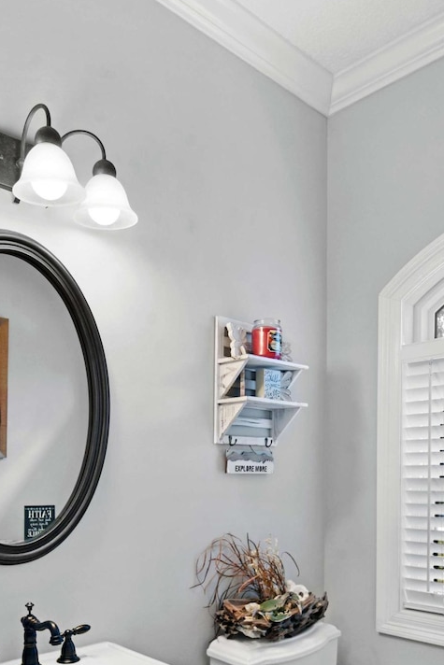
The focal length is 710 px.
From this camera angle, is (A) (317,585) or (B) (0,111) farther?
(A) (317,585)

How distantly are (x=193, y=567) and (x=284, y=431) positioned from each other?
562 millimetres

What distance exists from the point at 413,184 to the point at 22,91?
1337 mm

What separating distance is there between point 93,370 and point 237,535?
76 cm

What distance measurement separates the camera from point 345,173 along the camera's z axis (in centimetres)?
265

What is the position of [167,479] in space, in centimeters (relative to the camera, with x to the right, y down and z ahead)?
(-15, 41, 197)

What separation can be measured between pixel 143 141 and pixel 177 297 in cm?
45

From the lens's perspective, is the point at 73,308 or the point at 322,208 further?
the point at 322,208

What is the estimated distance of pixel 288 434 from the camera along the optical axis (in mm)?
2405

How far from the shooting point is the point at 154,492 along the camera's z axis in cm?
193

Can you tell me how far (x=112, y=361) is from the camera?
1.85 metres

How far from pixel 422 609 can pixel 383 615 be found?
0.43 feet

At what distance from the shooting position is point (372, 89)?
2.59 meters

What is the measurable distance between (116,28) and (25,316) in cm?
88

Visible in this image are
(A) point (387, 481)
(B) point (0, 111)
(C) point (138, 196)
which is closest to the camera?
(B) point (0, 111)

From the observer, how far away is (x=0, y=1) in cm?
168

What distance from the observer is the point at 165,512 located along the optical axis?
1.96 m

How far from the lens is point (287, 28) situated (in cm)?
240

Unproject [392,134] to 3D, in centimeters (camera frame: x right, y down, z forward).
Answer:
(60, -70, 251)

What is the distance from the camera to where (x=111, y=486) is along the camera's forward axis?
5.97 ft

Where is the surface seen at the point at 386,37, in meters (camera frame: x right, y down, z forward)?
(0.56, -1.01, 2.45)

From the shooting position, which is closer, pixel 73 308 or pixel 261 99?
pixel 73 308

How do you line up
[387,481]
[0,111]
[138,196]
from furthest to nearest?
[387,481] > [138,196] > [0,111]
